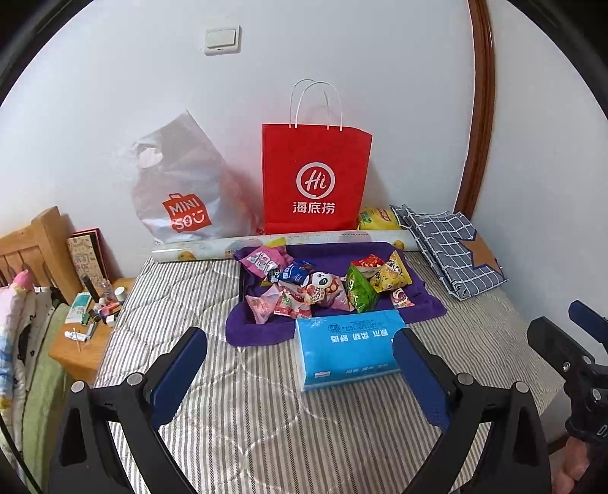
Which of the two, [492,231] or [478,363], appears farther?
[492,231]

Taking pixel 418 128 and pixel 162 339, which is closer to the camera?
pixel 162 339

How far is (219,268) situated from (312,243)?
0.663 feet

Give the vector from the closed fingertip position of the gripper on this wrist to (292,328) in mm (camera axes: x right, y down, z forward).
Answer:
(-11, 56, 193)

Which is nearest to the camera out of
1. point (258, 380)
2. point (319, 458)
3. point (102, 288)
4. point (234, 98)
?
point (319, 458)

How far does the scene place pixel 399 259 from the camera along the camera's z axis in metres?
0.40

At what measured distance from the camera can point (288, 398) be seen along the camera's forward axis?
0.26 metres

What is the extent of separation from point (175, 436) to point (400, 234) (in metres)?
0.61

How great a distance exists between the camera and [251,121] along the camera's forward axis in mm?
486

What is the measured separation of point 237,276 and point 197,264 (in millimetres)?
104

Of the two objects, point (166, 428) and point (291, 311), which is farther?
point (291, 311)

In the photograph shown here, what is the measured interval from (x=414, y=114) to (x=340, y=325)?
619 millimetres

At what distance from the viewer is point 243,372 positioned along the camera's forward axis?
290 millimetres

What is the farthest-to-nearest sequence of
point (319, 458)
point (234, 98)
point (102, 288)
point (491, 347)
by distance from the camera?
point (102, 288)
point (234, 98)
point (491, 347)
point (319, 458)

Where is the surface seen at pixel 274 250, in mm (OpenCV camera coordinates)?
(-45, -24, 410)

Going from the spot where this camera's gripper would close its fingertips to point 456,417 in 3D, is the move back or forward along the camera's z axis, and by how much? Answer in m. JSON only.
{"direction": "back", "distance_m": 0.083}

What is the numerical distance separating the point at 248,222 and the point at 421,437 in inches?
20.97

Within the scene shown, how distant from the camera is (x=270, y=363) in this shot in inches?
12.00

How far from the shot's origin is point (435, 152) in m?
0.58

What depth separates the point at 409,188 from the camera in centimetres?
65.0

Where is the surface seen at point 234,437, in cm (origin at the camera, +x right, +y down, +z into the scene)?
(-7.7, 20.5, 21.2)

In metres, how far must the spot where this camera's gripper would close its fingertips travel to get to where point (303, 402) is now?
0.19

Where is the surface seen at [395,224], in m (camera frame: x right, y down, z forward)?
(0.263, -0.111, 0.604)

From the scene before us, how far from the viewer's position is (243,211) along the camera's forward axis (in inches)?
19.96

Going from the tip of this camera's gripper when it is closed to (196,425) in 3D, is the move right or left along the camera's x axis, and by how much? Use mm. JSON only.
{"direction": "left", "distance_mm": 128}

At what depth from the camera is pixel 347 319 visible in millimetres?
302

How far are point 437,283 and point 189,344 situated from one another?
0.52 metres
